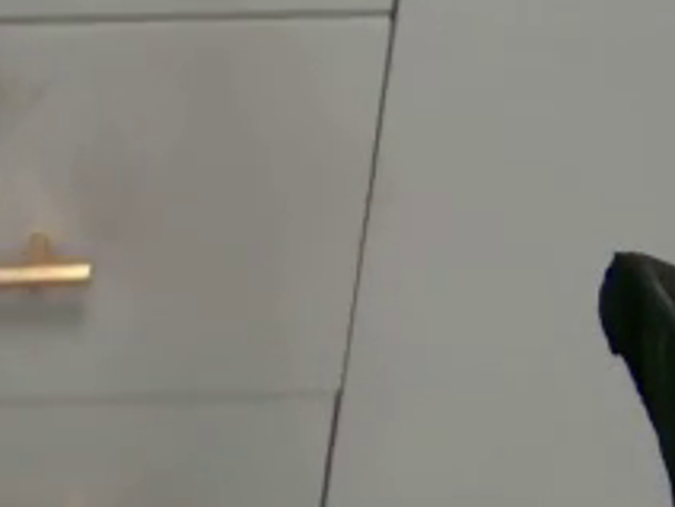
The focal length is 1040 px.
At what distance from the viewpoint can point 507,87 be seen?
53.8 cm

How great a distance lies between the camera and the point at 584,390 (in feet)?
2.295

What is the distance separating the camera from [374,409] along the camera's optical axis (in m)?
0.682

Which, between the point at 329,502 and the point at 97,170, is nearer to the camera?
the point at 97,170

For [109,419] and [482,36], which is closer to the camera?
[482,36]

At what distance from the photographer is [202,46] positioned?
493 millimetres

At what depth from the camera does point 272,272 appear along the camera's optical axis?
1.946ft

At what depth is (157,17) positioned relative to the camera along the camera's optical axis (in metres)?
0.479

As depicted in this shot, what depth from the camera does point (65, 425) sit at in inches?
25.61

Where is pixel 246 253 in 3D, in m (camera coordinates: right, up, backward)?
(-0.052, 0.000, -0.581)

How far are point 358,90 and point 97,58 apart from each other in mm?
128

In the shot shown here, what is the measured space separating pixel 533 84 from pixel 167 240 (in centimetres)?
20.2

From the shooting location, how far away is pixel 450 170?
56.6cm

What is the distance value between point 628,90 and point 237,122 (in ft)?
0.634

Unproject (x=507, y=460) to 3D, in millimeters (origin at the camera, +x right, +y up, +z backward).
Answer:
(112, -142, -737)

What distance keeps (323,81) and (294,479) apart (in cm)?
31.5

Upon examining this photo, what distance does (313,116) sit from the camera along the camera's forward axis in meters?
0.529

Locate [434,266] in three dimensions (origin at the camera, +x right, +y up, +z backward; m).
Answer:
(0.052, -0.008, -0.608)

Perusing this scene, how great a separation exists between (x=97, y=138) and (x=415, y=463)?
1.112 ft

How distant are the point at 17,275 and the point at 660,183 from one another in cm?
34.6
